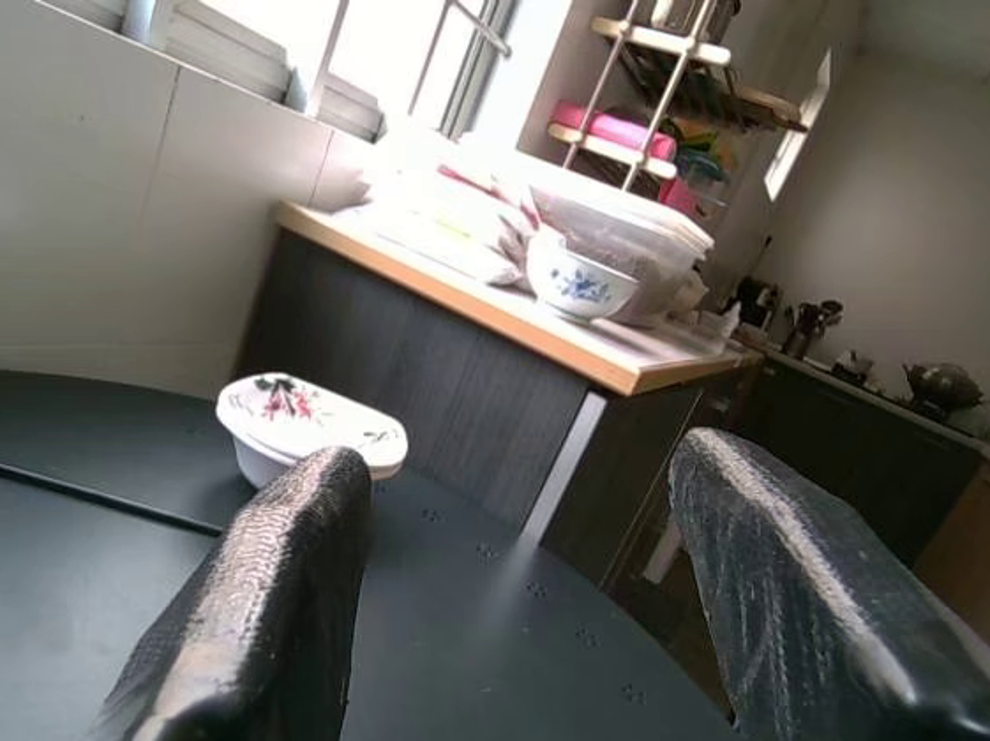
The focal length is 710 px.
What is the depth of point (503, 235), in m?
0.761
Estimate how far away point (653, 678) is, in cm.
48.0
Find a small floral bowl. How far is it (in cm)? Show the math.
Pixel: (581, 290)
Edges: (528, 259), (618, 308)
Span in the image = √((618 - 528)² + (308 - 259)²) = 102 px
Real span ≈ 10.2 cm
Depth = focal length × real span / span in the image = 710 × 10.2 / 102 = 71.0 cm
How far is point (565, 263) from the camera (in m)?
0.686
